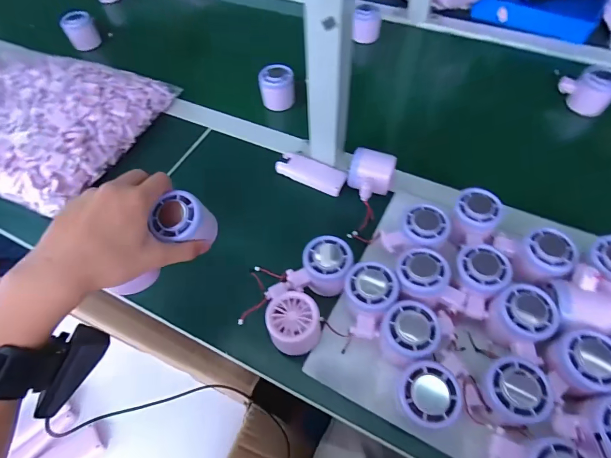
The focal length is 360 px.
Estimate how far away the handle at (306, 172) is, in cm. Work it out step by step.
Edge pixels: (277, 161), (342, 188)
Physical size ~ 10.4 cm
Apparent size = sqrt((342 - 277)**2 + (188 - 161)**2) = 70 px
Depth = focal length * physical size / apparent size = 360 * 10.4 / 70 = 53.5 cm
